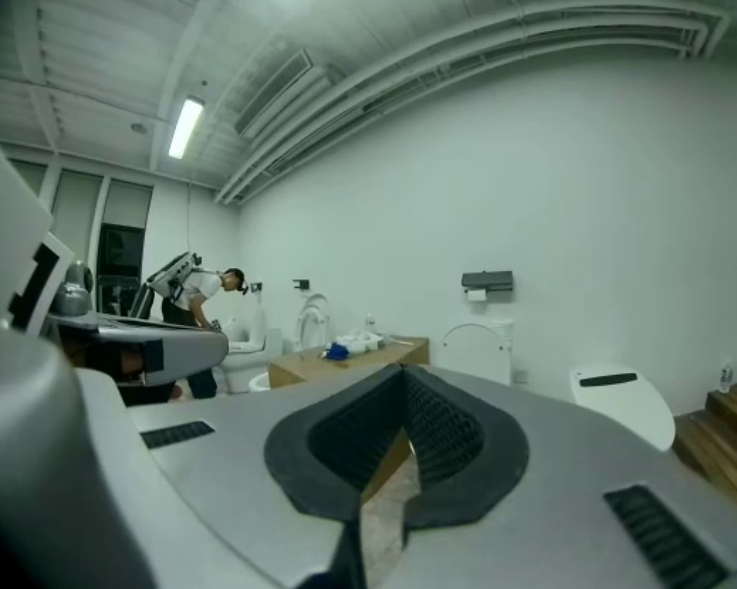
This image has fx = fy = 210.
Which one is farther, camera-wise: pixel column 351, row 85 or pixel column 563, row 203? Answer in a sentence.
I'd go with pixel column 351, row 85.
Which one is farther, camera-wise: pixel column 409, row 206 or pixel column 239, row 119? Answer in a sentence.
I'd go with pixel column 239, row 119.
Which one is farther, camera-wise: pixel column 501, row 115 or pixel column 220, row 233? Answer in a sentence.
I'd go with pixel column 220, row 233.
